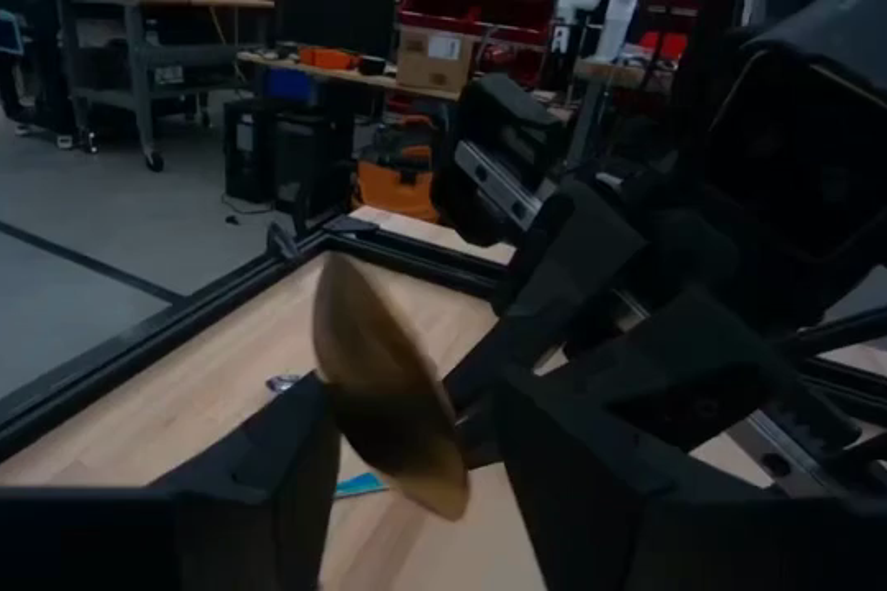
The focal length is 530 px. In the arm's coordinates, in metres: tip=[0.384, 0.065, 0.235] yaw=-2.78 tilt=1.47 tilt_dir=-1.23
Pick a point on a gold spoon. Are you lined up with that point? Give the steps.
Gold spoon: pixel (393, 411)
Spot straight below the gripper: below the image
Offset right in the image ≈ -0.008 m
Offset up in the image ≈ -0.013 m, ignoring height (the point only appears above the landing spot because of the viewpoint)
Image right, in the arm's axes = (cos(yaw), sin(yaw)) = (cos(-2.78), sin(-2.78)) = (-0.935, -0.354)
Image up, in the arm's axes = (-sin(yaw), cos(yaw)) = (0.354, -0.935)
Move = offset right * image right + offset up * image up = -0.008 * (-0.935, -0.354) + (-0.013) * (0.354, -0.935) = (0.003, 0.015) m
Goal = tip + move = (0.384, 0.065) + (0.003, 0.015) = (0.387, 0.080) m
Length of the move = sqrt(0.003^2 + 0.015^2) = 0.015 m
Lined up (within 0.02 m)? 0.015 < 0.02, so yes
